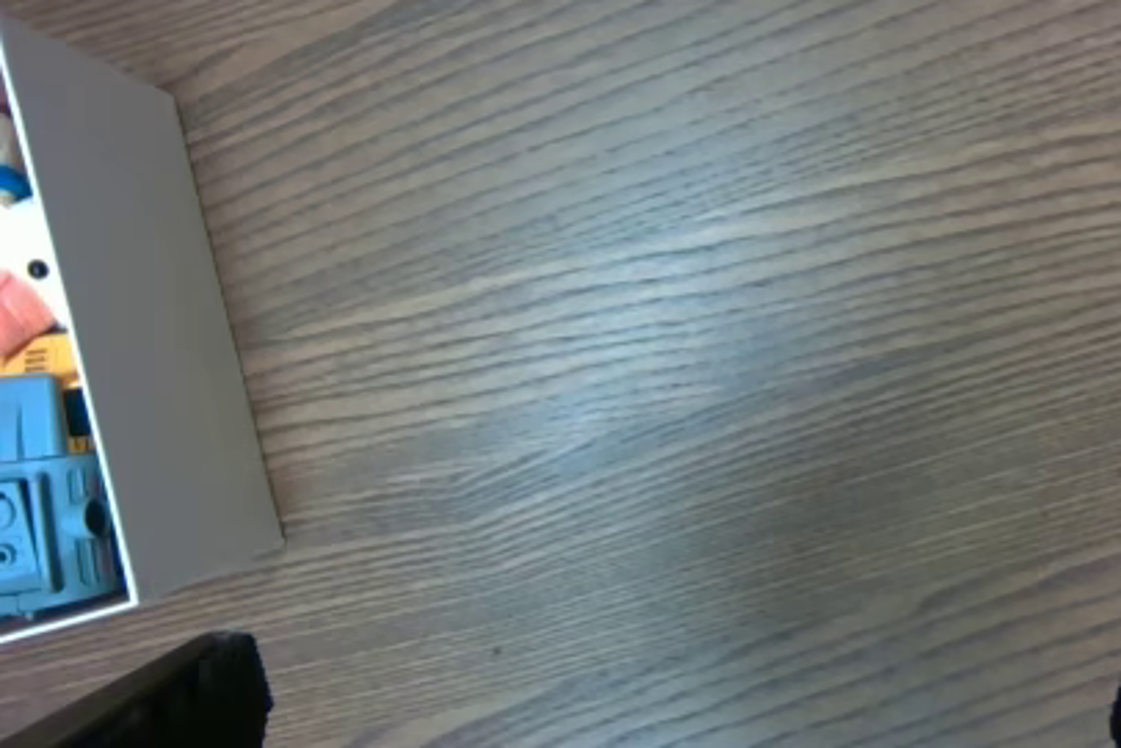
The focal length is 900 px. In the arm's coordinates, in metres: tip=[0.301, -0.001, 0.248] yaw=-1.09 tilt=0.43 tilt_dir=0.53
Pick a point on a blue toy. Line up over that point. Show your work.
Blue toy: at (31, 539)
Spot straight below the gripper: (695, 448)
Error right in the image: about -0.217 m
Error up in the image: about -0.025 m
Image right, in the arm's axes = (cos(yaw), sin(yaw)) = (cos(-1.09), sin(-1.09)) = (0.462, -0.887)
Image up, in the arm's axes = (-sin(yaw), cos(yaw)) = (0.887, 0.462)
Move = error right * image right + error up * image up = -0.217 * (0.462, -0.887) + (-0.025) * (0.887, 0.462) = (-0.122, 0.181) m
Goal = tip + move = (0.301, -0.001) + (-0.122, 0.181) = (0.179, 0.180) m
Length of the move = sqrt((-0.122)^2 + 0.181^2) = 0.218 m
Lined up to begin with (within 0.02 m)? 0.218 >= 0.02, so no
